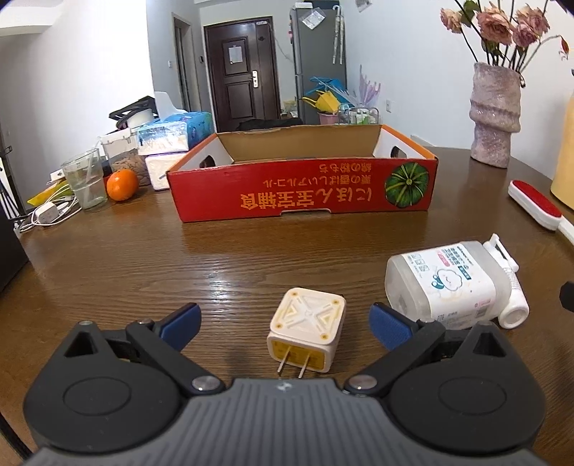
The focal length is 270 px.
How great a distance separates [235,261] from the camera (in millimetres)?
260

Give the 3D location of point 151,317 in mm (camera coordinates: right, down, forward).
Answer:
(-115, 67, 202)

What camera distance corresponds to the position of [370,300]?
0.664 ft

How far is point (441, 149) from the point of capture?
568 millimetres

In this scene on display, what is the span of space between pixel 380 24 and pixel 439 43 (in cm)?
82.6

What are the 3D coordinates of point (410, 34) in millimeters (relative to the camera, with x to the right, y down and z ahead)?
(714, -1175, 1082)

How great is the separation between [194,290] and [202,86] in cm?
441.1

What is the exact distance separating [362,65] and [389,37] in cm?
66.0

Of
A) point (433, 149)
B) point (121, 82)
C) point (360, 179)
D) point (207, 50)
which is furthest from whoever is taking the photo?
point (207, 50)

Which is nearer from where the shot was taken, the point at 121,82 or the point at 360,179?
the point at 360,179

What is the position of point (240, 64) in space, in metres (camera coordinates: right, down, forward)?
(-0.776, -2.976, 3.824)

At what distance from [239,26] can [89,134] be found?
3.024 meters

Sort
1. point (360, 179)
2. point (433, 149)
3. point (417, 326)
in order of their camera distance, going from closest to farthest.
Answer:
point (417, 326) < point (360, 179) < point (433, 149)

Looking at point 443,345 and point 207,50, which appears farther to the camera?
point 207,50

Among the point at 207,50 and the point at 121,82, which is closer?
the point at 121,82

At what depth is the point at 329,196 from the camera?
1.008 feet

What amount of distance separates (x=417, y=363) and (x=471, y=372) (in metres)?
0.019

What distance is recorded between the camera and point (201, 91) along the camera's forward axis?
3618 mm

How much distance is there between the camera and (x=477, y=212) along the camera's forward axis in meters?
0.305

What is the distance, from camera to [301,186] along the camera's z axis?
30.0cm

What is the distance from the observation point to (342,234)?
0.928 ft

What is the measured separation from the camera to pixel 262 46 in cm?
366.5

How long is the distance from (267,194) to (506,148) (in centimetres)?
57.2
